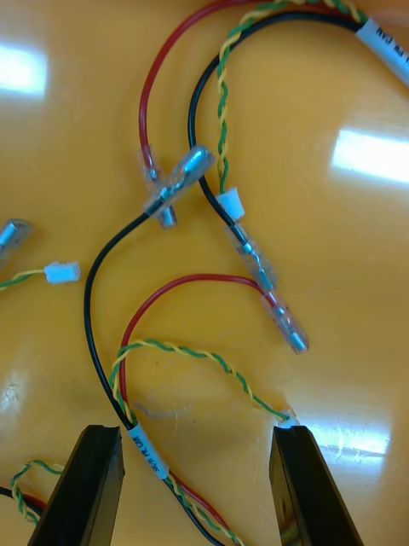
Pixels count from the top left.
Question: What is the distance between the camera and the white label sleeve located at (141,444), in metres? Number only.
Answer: 0.113

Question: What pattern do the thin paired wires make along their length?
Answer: A two-colour twisted spiral

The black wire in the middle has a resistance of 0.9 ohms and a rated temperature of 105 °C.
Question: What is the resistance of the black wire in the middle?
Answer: 0.9 ohms

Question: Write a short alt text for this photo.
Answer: Wire harnesses with clear-sleeved connectors lie on a shiny yellow-orange surface in front of two dark gripper fingers.

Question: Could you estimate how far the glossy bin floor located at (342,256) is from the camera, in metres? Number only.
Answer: 0.103

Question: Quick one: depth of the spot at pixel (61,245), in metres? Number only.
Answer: 0.098

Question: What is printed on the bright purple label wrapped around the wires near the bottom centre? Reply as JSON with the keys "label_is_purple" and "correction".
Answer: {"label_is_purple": false, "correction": "The label near the bottom centre is white with dark printing, not purple."}

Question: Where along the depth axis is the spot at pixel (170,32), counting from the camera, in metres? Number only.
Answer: 0.085

